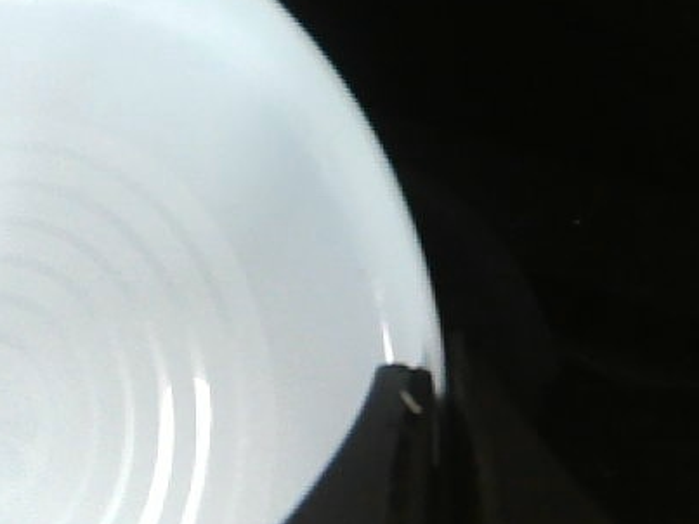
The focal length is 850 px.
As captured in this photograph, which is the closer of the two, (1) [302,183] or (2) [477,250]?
(1) [302,183]

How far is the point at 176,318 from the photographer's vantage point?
0.483ft

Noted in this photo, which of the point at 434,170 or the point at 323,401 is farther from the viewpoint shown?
the point at 434,170

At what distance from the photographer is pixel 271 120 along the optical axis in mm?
141

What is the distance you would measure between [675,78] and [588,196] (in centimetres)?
3.1

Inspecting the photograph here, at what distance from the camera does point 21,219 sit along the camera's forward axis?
6.11 inches

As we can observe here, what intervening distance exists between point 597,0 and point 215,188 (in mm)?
95

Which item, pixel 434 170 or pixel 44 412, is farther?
pixel 434 170

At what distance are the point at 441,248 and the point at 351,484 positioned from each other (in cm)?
10.4

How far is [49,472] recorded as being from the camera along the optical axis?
151 mm

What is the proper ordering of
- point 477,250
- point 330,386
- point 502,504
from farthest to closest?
point 477,250 > point 330,386 > point 502,504

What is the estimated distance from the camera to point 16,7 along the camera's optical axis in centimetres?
15.5

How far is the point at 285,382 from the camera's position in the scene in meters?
0.140

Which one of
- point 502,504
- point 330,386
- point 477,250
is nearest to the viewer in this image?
point 502,504

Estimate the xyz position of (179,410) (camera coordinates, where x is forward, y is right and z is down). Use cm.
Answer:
(14.6, -2.8, 2.4)

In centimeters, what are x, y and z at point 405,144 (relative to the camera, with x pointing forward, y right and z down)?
(19.0, 1.2, -2.6)

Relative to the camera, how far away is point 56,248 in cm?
15.3

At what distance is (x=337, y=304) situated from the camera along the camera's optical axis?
5.36 inches

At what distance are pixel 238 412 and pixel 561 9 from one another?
0.360 feet

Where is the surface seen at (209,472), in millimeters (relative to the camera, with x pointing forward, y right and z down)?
(144, -22, 34)

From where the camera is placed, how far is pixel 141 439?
0.482ft

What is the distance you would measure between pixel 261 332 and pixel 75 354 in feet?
0.108

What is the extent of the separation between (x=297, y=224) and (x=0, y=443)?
0.063 meters
